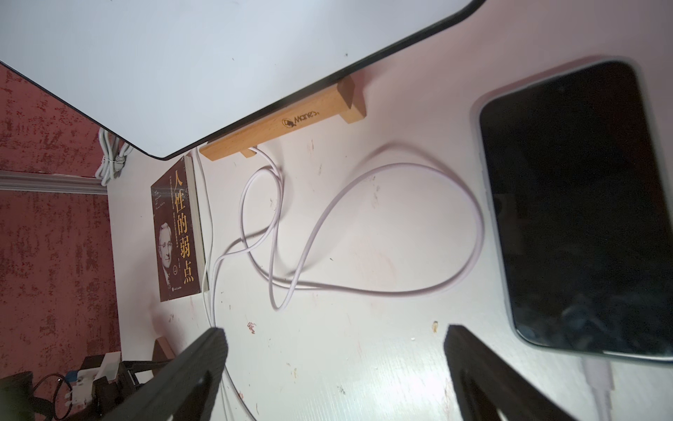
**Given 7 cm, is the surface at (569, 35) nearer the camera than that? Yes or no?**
no

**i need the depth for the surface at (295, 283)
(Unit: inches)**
Around 9.7 in.

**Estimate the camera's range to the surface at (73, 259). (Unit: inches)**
Somewhere near 24.5 in.

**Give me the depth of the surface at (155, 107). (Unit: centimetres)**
The surface at (155, 107) sits about 24.8 cm away.

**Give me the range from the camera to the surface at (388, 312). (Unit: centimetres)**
The surface at (388, 312) sits about 20.3 cm away.

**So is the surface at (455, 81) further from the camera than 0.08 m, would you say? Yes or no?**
yes

